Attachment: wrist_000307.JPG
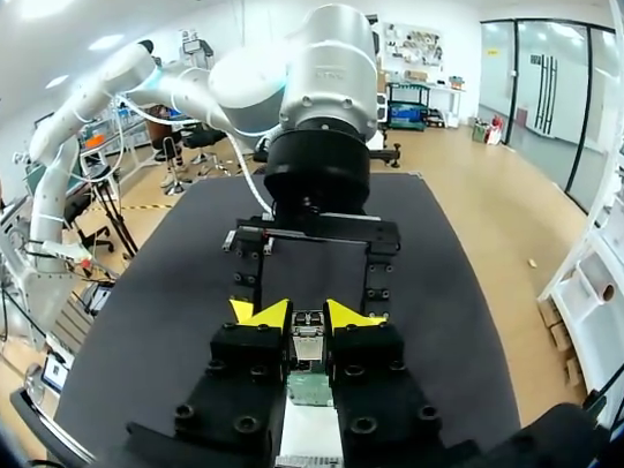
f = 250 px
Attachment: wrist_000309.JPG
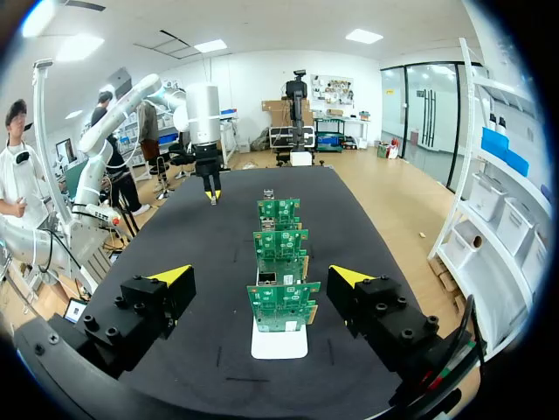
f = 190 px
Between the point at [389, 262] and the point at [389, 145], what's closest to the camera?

the point at [389, 262]

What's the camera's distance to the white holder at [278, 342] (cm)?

21.1 cm

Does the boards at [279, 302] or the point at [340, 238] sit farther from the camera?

the point at [340, 238]

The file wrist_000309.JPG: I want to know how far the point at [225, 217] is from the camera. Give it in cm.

51.7 cm

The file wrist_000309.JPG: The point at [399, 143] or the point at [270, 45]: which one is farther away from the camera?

the point at [399, 143]

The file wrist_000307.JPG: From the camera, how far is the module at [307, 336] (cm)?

10.8 cm

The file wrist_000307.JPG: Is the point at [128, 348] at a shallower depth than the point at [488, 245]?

yes

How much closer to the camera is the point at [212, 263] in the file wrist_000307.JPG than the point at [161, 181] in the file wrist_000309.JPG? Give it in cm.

220.2 cm

